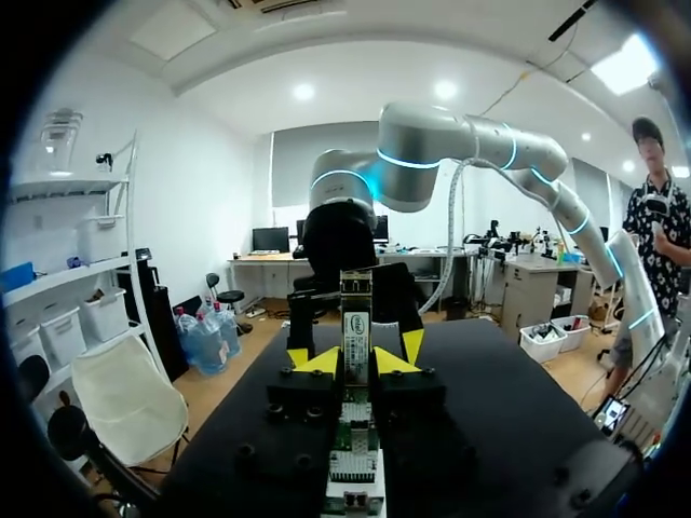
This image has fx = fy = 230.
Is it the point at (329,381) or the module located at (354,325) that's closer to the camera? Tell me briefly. The point at (329,381), it seems.
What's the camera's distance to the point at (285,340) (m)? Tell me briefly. 0.600 metres.
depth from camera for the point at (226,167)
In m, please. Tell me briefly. 2.376 metres from the camera.
